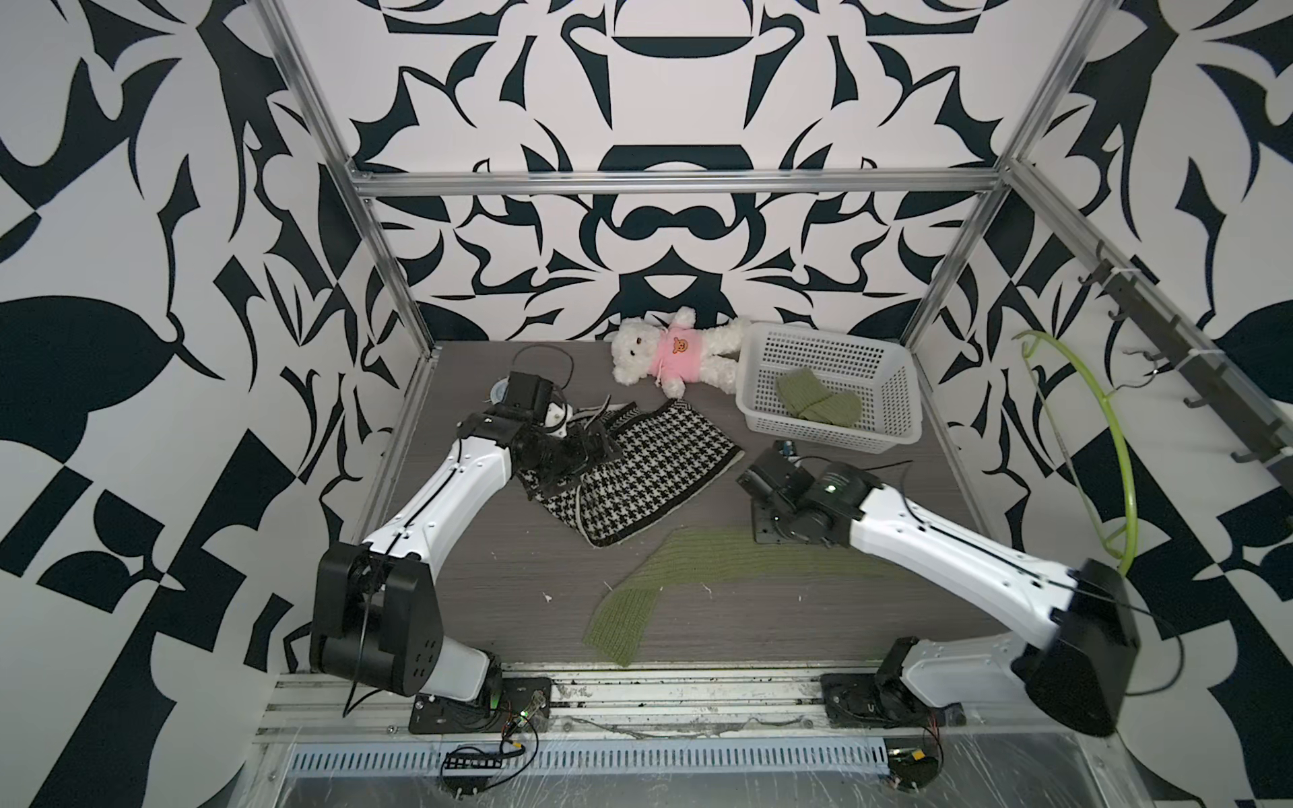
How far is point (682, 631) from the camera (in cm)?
81.7
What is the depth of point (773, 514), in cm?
71.6
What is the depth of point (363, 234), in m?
1.00
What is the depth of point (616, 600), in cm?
84.3
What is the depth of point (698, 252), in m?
1.08
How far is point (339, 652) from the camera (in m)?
0.44
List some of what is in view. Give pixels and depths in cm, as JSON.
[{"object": "white plastic basket", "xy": [769, 354], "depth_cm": 115.8}, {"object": "white teddy bear pink shirt", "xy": [678, 353], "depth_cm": 109.4}]
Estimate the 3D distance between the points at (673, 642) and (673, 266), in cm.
73.2
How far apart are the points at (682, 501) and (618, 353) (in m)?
0.36
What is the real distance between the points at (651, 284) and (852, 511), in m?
0.74
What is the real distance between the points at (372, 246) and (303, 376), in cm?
31.4
